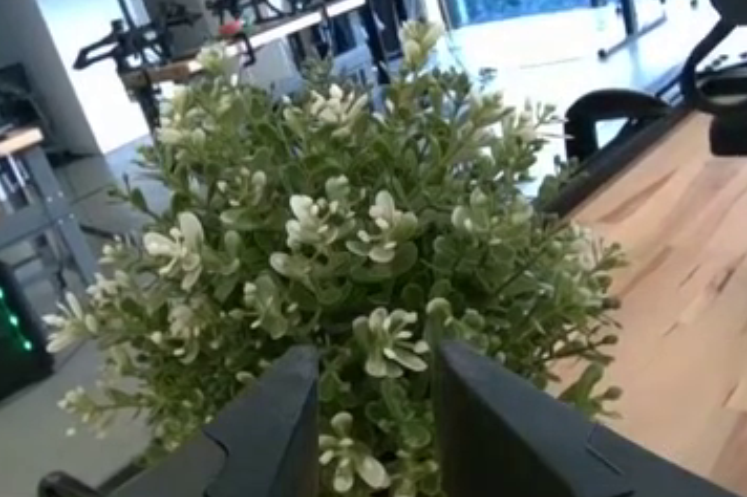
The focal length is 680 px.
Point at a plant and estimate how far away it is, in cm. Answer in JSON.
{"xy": [351, 238], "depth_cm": 18.1}
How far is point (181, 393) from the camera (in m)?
0.22
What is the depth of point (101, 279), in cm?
24.1
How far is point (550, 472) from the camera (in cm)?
6.5
